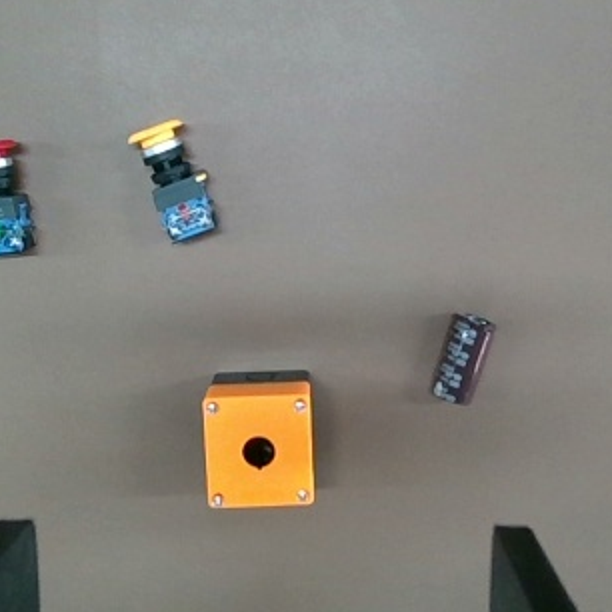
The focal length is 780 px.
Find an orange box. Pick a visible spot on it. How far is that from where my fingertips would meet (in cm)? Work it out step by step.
Where the fingertips would meet: at (271, 544), depth ≈ 16.4 cm
Orange box: at (259, 415), depth ≈ 51.7 cm
Ahead = object depth - fingertip depth = 51.7 - 16.4 = 35.3 cm
Right of the fingertips ≈ -3.2 cm
Down from the fingertips ≈ 4.2 cm
Total distance = √(ahead² + right² + down²) = √(35.3² + (-3.2)² + 4.2²) = 35.7 cm
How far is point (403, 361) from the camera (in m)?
0.578
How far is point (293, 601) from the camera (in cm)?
60.3
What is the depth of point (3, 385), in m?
0.572
